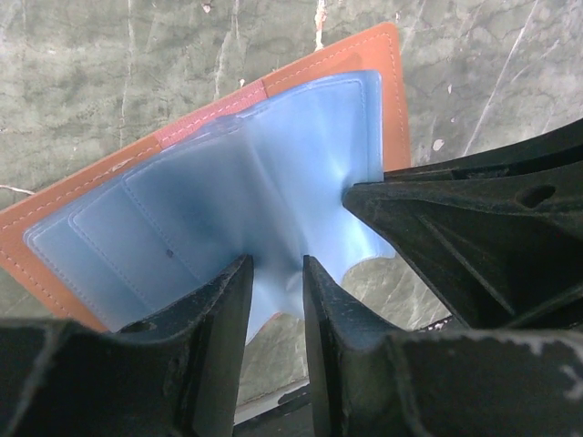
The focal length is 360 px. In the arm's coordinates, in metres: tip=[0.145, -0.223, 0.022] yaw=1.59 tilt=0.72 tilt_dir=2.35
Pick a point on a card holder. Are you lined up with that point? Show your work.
Card holder: pixel (253, 186)
Going straight down, the gripper lands at: (282, 257)
Error right in the picture ~ -0.012 m
Error up in the picture ~ 0.034 m
Picture right, in the arm's axes = (cos(yaw), sin(yaw)) = (cos(1.59), sin(1.59)) = (-0.019, 1.000)
Picture up, in the arm's axes = (-sin(yaw), cos(yaw)) = (-1.000, -0.019)
Move = error right * picture right + error up * picture up = -0.012 * (-0.019, 1.000) + 0.034 * (-1.000, -0.019) = (-0.034, -0.013) m
New position = tip + move = (0.145, -0.223) + (-0.034, -0.013) = (0.111, -0.236) m
Length of the move = sqrt((-0.034)**2 + (-0.013)**2) = 0.036 m
Lined up (within 0.02 m)? 0.036 >= 0.02, so no
